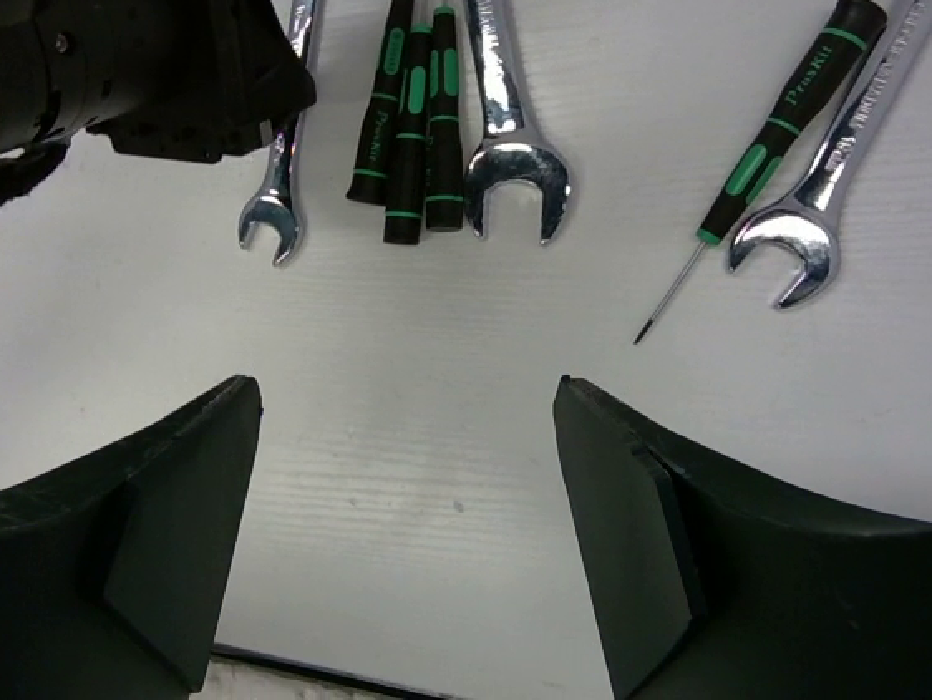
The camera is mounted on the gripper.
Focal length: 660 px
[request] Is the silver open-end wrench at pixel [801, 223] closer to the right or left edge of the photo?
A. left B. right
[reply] B. right
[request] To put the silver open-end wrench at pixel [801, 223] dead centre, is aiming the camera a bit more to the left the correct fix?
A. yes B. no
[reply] B. no
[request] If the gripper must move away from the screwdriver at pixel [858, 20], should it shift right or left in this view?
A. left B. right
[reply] A. left
